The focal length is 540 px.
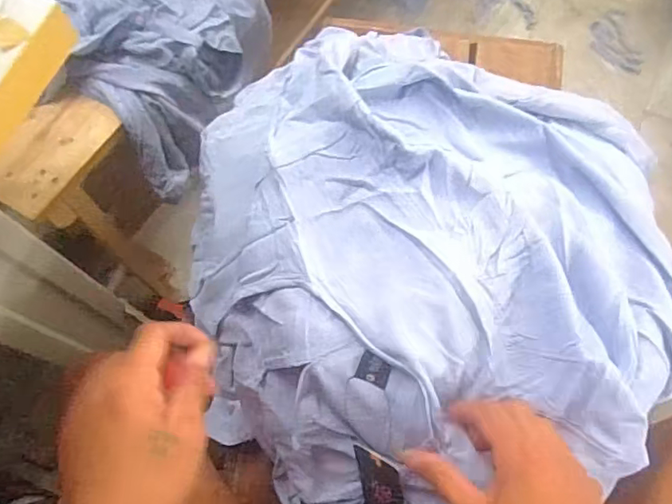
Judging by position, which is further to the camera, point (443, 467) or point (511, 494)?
point (443, 467)

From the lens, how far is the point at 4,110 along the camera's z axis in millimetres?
381

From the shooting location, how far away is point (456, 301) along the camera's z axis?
0.423 meters

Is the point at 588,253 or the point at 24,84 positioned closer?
the point at 24,84

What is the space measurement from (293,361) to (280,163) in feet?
0.568

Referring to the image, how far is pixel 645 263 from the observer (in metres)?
0.472

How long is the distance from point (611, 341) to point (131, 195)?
883 millimetres

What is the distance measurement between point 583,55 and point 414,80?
1038 mm

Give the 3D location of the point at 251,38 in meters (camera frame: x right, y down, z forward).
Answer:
(-0.126, -0.314, 0.811)

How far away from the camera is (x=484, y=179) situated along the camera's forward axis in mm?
460

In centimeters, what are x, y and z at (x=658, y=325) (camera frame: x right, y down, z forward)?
(26.4, 6.1, 44.8)

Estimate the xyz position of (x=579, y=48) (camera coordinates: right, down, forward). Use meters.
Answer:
(0.578, -0.481, 1.318)

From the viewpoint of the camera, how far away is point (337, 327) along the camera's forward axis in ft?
1.394

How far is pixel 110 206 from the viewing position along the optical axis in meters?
1.032

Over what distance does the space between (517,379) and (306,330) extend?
0.561 feet

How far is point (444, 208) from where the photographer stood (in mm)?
455

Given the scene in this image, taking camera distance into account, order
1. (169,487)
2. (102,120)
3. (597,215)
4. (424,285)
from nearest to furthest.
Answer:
(169,487)
(424,285)
(597,215)
(102,120)

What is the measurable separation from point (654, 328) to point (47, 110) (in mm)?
735

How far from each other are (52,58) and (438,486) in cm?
42.6

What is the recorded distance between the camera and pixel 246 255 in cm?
48.6

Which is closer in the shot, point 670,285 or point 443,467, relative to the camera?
point 443,467

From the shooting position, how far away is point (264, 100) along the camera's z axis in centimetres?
54.2

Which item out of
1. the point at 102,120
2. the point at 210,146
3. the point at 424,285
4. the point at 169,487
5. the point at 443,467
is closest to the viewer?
the point at 169,487
